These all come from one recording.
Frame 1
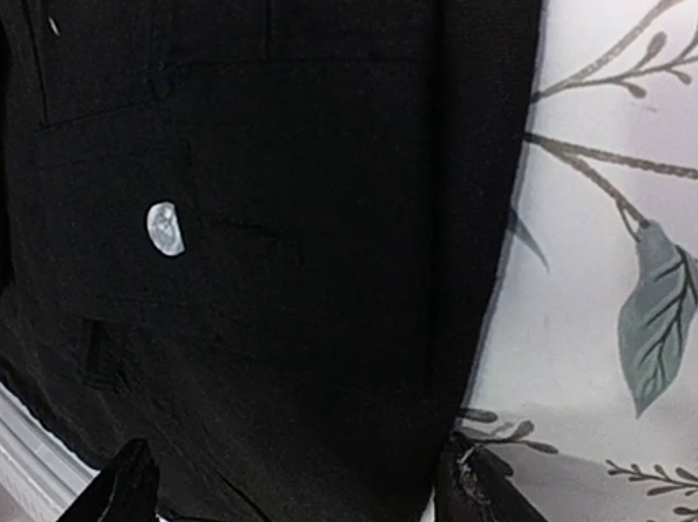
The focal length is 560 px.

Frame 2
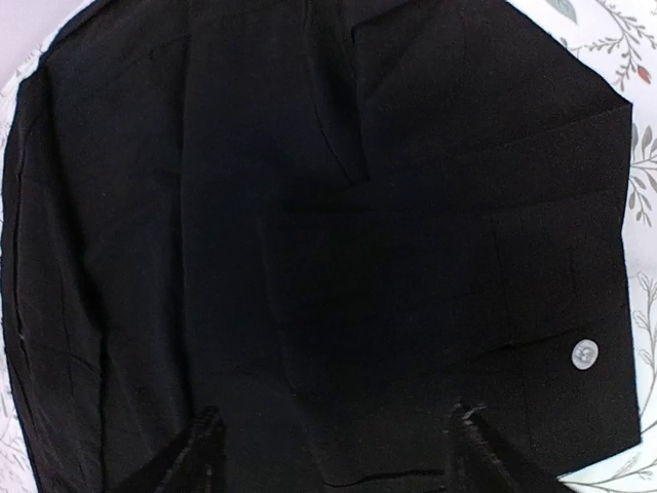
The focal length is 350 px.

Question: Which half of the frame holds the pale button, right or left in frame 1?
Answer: Left.

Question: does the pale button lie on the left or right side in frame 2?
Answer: Right.

